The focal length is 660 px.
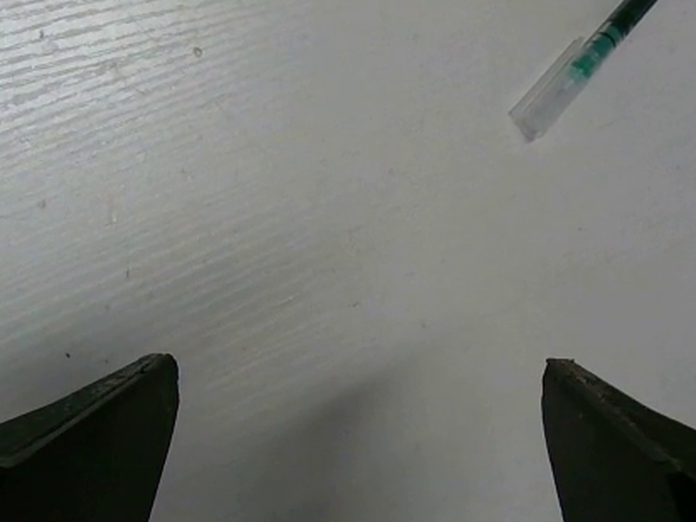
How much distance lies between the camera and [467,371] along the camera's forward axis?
25.3cm

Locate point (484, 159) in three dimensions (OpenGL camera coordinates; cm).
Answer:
(5.1, 3.8, -24.8)

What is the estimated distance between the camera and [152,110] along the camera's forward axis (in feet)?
0.669

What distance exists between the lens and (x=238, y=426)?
0.725 feet

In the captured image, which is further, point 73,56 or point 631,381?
point 631,381

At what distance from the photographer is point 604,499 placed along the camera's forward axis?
4.06 inches

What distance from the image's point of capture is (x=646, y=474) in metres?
0.086

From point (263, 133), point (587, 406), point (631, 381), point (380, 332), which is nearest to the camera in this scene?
point (587, 406)

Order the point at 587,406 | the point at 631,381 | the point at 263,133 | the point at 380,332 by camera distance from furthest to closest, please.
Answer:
the point at 631,381, the point at 380,332, the point at 263,133, the point at 587,406

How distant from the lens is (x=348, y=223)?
23.0cm

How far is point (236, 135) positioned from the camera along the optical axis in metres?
0.214

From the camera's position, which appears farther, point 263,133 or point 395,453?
point 395,453

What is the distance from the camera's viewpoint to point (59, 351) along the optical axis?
0.199m

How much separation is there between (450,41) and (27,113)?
5.52 inches

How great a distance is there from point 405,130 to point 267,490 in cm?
13.5

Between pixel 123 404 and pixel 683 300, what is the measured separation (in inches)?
10.26

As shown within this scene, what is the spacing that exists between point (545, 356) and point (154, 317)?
0.506ft

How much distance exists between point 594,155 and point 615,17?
0.054m

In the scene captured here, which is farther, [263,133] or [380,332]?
[380,332]

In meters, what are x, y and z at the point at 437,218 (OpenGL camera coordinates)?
(0.033, 0.016, -0.243)

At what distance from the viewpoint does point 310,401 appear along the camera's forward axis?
23.0cm

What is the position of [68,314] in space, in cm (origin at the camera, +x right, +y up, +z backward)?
(-8.3, -1.6, -19.9)
